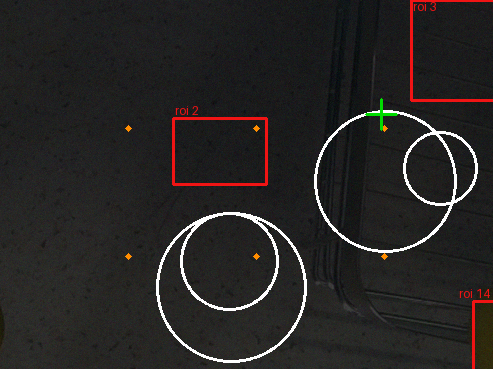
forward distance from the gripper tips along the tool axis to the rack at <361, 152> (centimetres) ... 10
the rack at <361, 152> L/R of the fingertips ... right
